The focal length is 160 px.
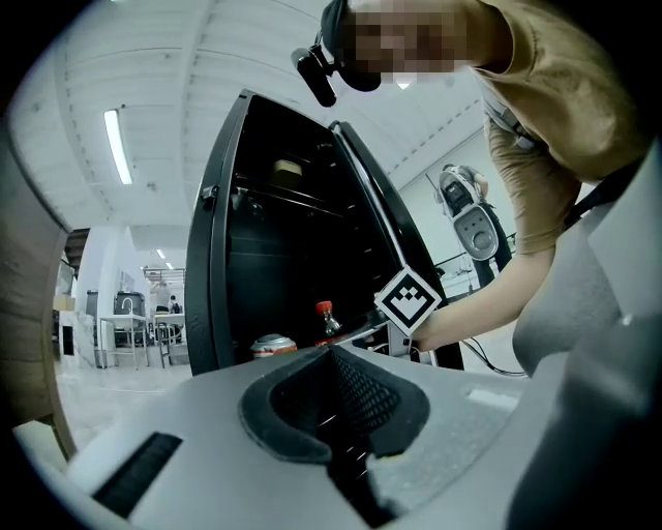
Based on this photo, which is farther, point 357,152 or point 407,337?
point 357,152

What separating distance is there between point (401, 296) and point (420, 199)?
3.568 meters

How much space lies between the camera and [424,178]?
276.3 centimetres

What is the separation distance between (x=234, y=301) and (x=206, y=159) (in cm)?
286.9

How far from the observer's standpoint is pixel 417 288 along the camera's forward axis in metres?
0.177

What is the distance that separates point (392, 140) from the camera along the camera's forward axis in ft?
7.615

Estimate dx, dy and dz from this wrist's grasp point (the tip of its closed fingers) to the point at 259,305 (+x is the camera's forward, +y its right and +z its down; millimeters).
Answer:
(270, -192, 54)

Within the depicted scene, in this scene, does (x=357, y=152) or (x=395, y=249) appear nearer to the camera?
(x=395, y=249)

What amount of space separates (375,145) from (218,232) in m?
3.266

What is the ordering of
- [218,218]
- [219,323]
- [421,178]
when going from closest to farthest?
[219,323]
[218,218]
[421,178]

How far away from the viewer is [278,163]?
468 mm

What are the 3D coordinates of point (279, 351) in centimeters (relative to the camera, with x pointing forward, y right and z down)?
(16.9, -6.0, 10.4)

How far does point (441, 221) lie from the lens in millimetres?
2635

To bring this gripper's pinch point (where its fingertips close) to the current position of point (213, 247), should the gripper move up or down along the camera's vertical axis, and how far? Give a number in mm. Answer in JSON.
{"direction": "up", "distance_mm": 69}

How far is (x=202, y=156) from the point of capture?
1.748 m

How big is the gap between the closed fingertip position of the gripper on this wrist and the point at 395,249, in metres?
0.282

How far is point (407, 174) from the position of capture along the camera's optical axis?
2.876m

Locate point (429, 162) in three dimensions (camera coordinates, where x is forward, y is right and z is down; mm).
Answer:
(2470, 1970, -2032)

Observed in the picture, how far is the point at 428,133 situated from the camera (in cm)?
216.8

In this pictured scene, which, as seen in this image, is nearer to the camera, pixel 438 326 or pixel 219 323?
pixel 219 323

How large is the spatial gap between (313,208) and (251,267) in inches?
9.32

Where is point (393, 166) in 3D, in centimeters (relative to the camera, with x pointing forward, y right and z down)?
(294.3, 137.6, -213.9)

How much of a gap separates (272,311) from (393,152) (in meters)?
3.519

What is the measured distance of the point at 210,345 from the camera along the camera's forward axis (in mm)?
97

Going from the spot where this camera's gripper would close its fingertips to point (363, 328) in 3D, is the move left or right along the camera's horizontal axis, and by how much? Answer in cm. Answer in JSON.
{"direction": "right", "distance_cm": 3.9}

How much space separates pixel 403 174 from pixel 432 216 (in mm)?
1104

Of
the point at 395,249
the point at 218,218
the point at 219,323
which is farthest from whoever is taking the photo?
the point at 395,249
